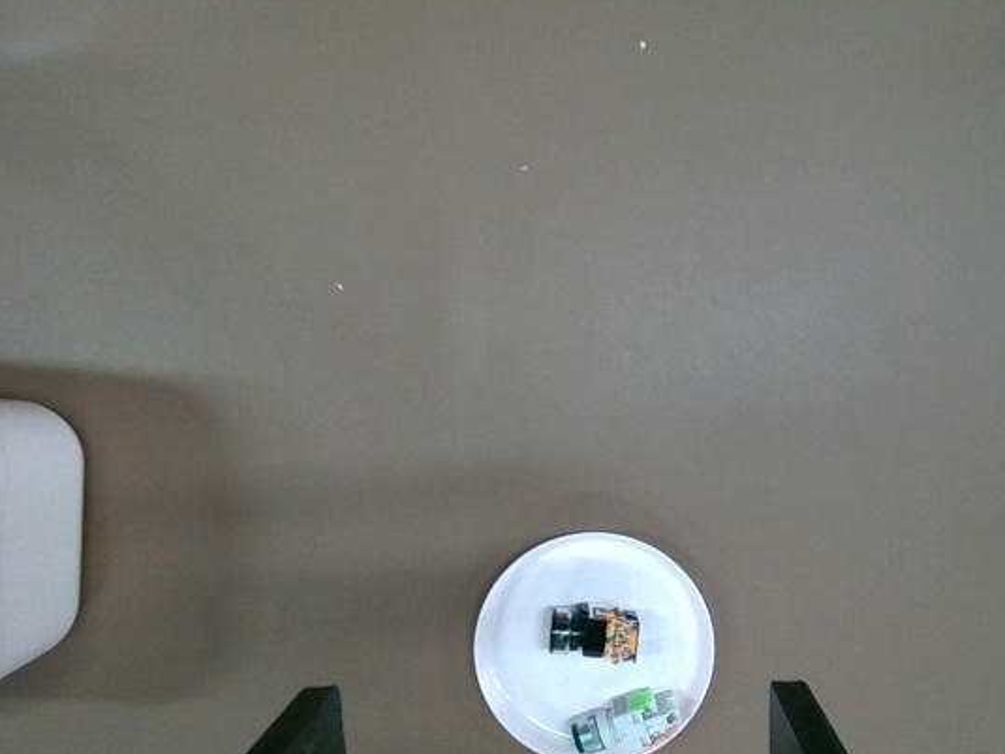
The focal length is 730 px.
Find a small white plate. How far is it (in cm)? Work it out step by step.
Pixel: (519, 660)
Edges: (474, 650), (714, 650)
Size in pixels = 714 - 474 = 240 px
Real size: about 18.6 cm
Distance from the camera = focal length * real size / size in pixels = 730 * 18.6 / 240 = 56.6 cm
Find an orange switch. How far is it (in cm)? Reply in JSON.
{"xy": [594, 632], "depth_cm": 54.5}
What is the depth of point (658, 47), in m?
0.55
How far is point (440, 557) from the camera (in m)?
0.57
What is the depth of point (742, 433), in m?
0.56
